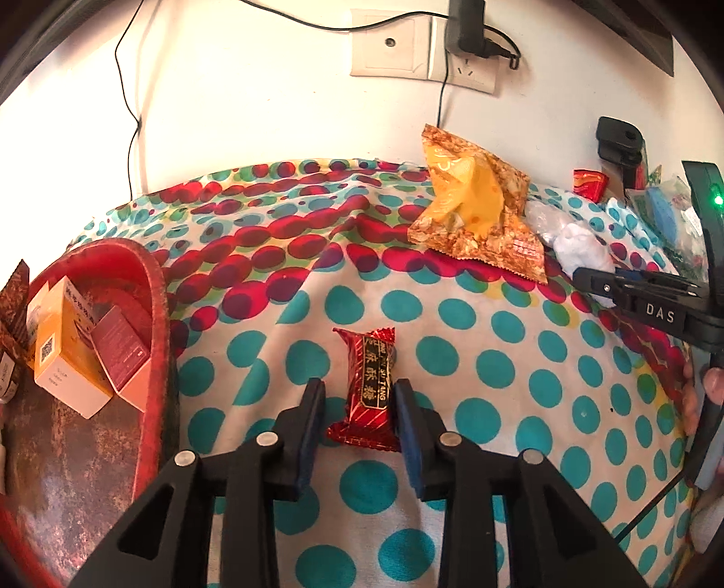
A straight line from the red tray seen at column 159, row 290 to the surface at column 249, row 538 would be 12.9 cm long.
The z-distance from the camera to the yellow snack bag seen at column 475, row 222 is 18.0 cm.
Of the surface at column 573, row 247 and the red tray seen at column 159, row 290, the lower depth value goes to the red tray seen at column 159, row 290.
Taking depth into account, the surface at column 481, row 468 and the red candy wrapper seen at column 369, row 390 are 5.6 cm apart.
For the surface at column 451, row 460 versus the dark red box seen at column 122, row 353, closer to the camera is the surface at column 451, row 460.
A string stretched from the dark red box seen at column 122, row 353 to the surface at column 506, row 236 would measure 26.3 cm.
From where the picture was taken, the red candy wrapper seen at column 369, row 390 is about 10.7 cm away.
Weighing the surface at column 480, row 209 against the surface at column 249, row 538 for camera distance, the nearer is the surface at column 249, row 538.
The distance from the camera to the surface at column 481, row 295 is 17.1 cm.
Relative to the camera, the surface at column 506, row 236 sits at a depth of 18.9 cm.
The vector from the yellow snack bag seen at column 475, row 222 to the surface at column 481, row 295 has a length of 5.5 cm.
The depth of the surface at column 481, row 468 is 6.1 cm.
